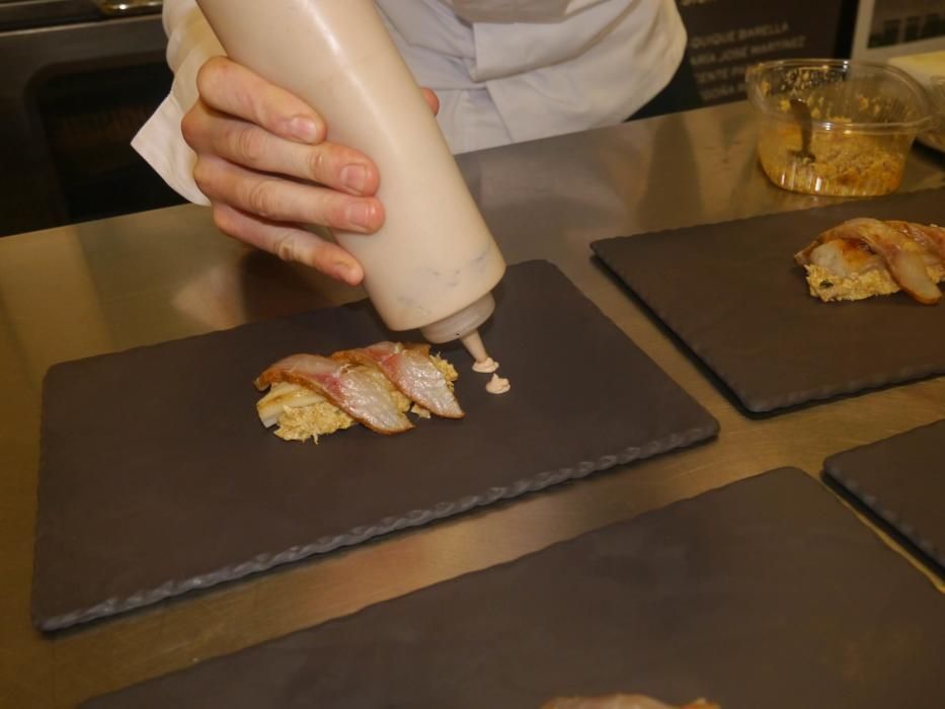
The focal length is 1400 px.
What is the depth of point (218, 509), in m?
0.642
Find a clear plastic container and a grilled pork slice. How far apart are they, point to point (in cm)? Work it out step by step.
Clear plastic container: at (837, 124), depth ≈ 89.1 cm
Grilled pork slice: at (342, 389), depth ≈ 68.9 cm
Difference across the image ≈ 33.9 cm
Depth difference = 89.1 - 68.9 = 20.2 cm
Distance = √(difference across the image² + depth difference²) = √(33.9² + 20.2²) = 39.5 cm
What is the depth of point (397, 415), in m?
0.689
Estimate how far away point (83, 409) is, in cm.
71.4
